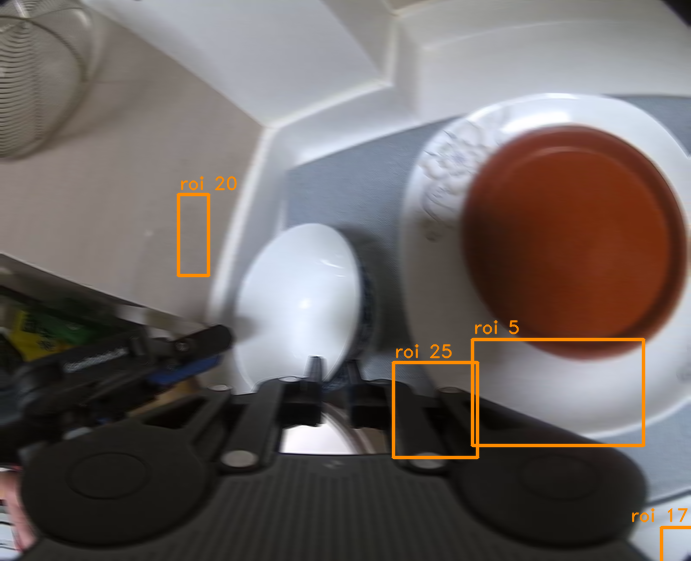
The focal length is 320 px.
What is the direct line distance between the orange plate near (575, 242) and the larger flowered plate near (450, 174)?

About 9.8 centimeters

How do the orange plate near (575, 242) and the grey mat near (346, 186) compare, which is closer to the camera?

The orange plate

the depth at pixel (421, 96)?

About 27.5 centimeters

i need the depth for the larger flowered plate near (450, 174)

About 20.2 centimeters

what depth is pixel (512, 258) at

About 17.6 centimeters

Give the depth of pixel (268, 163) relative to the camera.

About 31.2 centimeters

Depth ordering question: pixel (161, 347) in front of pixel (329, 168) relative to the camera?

Yes

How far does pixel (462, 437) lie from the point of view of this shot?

About 6.5 centimeters

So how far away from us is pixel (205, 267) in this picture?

About 27.3 centimeters

